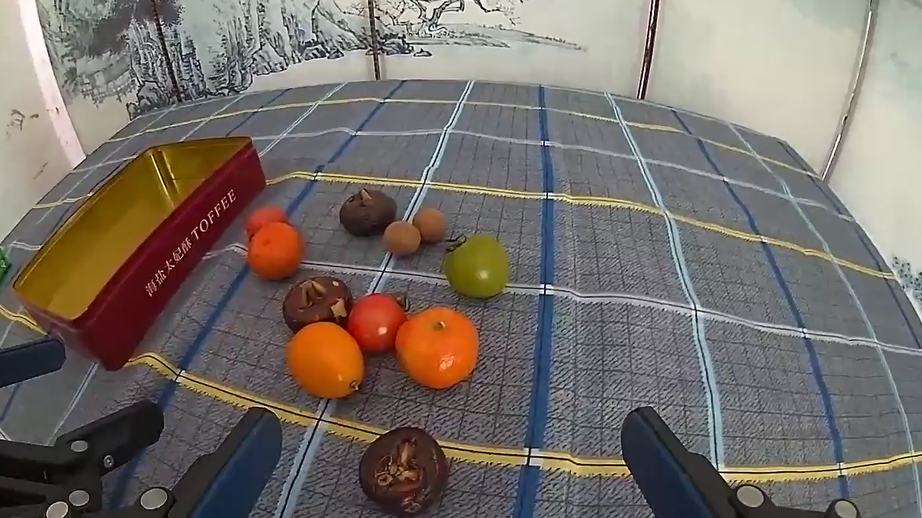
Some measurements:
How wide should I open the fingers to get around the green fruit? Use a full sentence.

Width-wise, the green fruit comes in at 3.7cm.

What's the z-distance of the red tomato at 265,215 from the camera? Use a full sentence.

Measured from the camera, the red tomato at 265,215 is 27.0cm away.

